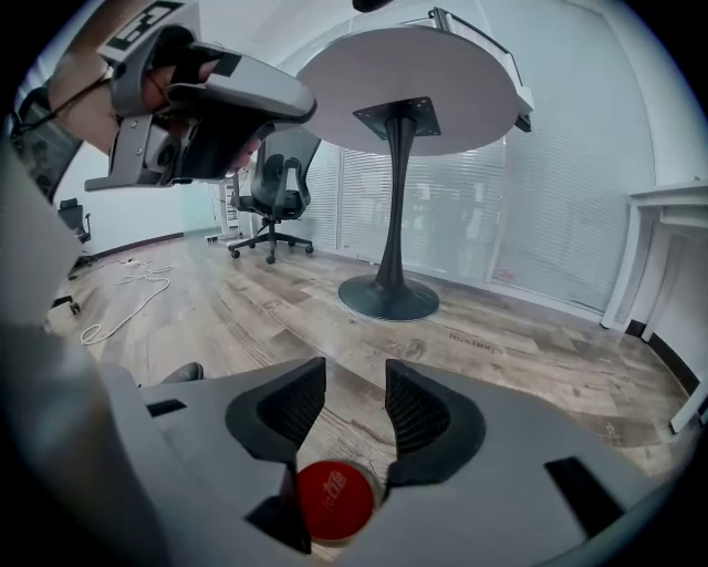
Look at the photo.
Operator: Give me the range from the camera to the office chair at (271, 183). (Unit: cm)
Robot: The depth of the office chair at (271, 183) is 96.5 centimetres.
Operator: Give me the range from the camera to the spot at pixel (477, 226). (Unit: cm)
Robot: The depth of the spot at pixel (477, 226) is 74.0 centimetres.
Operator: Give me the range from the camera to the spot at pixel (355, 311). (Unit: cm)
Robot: The depth of the spot at pixel (355, 311) is 55.5 centimetres.
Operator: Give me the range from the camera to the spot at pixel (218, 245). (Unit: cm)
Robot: The depth of the spot at pixel (218, 245) is 162.7 centimetres.
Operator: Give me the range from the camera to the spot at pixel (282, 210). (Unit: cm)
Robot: The depth of the spot at pixel (282, 210) is 105.4 centimetres.
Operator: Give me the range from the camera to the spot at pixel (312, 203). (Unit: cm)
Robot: The depth of the spot at pixel (312, 203) is 136.5 centimetres.
